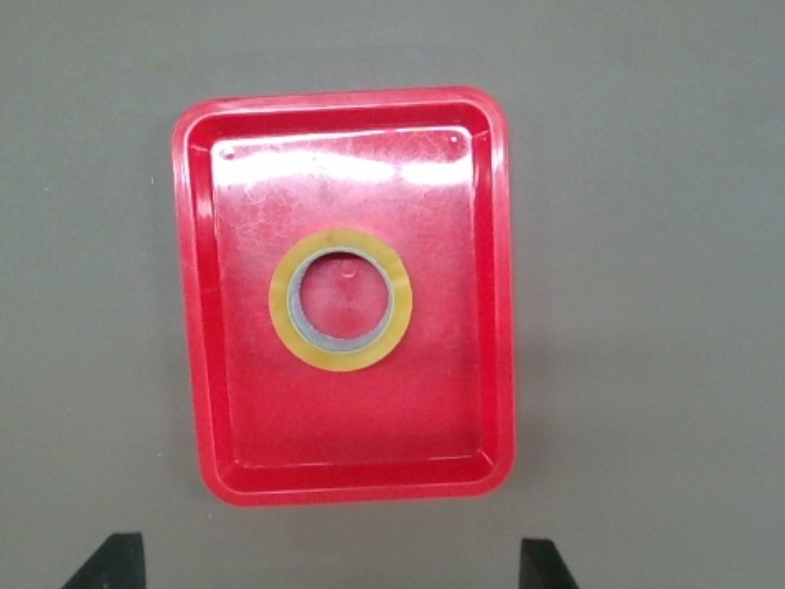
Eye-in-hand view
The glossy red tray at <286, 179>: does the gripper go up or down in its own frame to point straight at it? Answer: It's up in the gripper's frame.
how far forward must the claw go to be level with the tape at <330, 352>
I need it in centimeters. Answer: Still 34.0 cm.
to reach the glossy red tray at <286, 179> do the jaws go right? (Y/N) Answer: N
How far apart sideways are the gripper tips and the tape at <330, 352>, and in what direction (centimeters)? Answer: It's 2.5 cm left.
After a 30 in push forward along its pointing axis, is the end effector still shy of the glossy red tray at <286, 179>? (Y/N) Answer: N
